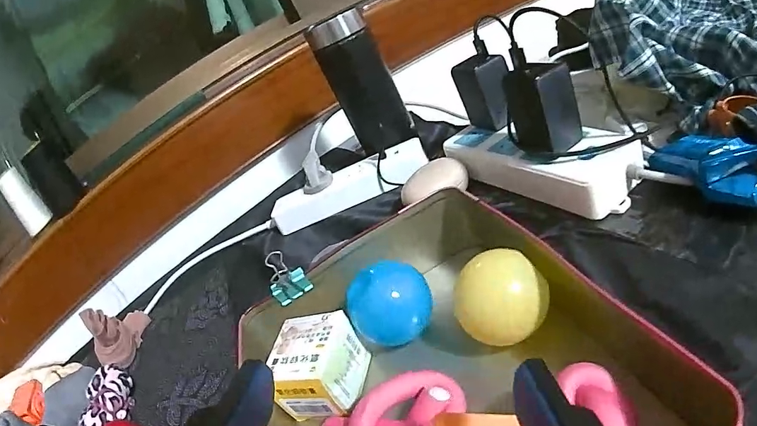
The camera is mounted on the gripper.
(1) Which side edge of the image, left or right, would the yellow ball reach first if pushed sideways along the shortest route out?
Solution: right
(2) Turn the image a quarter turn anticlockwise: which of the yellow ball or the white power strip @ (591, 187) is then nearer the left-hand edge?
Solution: the white power strip
